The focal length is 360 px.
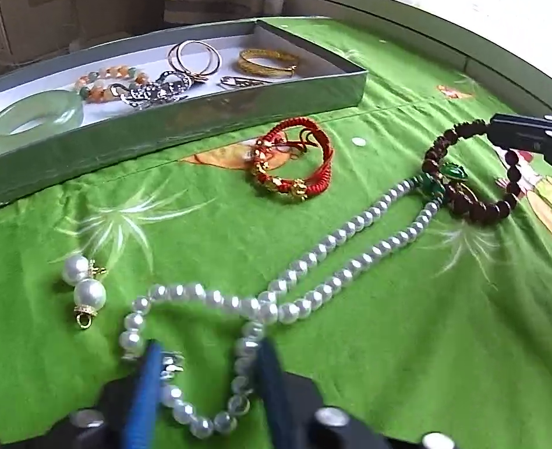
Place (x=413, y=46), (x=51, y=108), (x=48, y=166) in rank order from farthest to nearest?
(x=413, y=46)
(x=51, y=108)
(x=48, y=166)

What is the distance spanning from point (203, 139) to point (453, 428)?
20.7cm

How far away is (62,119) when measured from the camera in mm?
201

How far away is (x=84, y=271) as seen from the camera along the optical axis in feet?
0.434

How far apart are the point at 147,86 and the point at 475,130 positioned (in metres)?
0.238

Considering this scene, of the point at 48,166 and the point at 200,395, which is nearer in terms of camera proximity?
the point at 200,395

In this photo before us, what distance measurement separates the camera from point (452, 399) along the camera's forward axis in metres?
0.121

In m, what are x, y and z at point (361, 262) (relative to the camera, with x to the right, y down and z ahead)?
(0.040, 0.017, 0.163)

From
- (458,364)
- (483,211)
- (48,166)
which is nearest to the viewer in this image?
(458,364)

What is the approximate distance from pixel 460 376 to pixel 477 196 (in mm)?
134

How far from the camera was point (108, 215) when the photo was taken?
0.164 m

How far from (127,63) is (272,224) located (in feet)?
0.816

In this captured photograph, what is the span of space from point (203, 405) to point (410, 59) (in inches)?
18.82

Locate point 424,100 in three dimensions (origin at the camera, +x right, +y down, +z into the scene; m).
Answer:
(0.151, -0.124, 0.320)

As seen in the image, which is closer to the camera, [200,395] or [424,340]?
[200,395]

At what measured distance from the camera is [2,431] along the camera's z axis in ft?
0.280

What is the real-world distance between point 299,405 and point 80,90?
287 mm

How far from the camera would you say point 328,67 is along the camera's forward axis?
0.988ft

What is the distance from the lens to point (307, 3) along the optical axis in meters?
0.614

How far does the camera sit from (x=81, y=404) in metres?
0.101

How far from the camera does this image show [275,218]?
0.586 ft

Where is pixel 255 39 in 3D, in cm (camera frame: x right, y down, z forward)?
(-1.5, -20.7, 36.4)

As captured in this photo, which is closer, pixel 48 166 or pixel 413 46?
pixel 48 166
